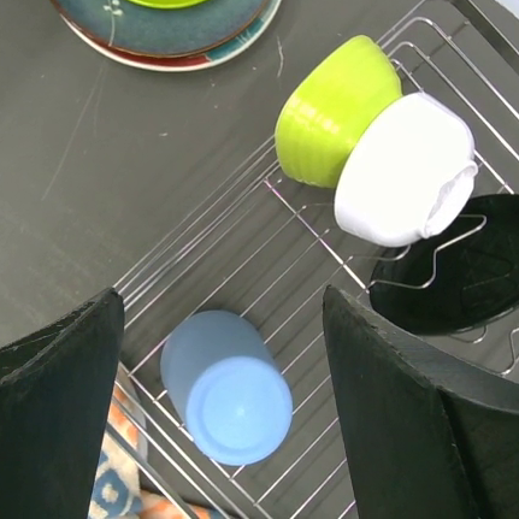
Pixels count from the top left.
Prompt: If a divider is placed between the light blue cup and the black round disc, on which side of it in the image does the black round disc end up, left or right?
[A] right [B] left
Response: A

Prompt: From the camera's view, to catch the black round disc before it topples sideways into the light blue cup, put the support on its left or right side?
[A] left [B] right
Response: A

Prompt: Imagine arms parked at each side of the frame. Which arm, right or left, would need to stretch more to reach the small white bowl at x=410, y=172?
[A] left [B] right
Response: A

